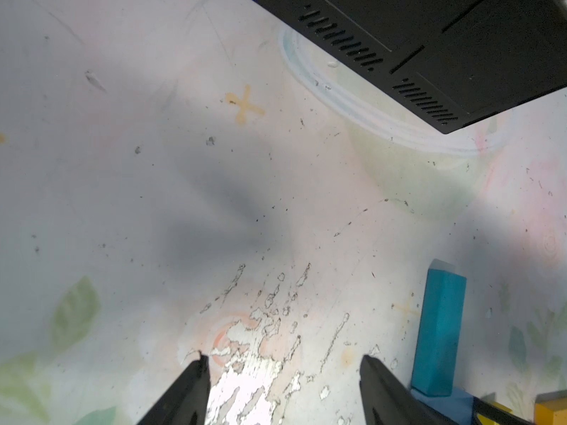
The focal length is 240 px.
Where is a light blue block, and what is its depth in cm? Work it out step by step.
Location: (444, 289)
Edge pixels: (419, 331), (459, 336)
Span in pixels = √((459 − 419)² + (336 − 331)²) = 40 px
Actual span ≈ 3.1 cm
Distance = focal length × actual span ÷ span in pixels = 240 × 3.1 ÷ 40 = 18.6 cm
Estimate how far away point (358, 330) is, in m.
0.172
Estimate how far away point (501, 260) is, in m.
0.240
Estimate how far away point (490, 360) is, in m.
0.230
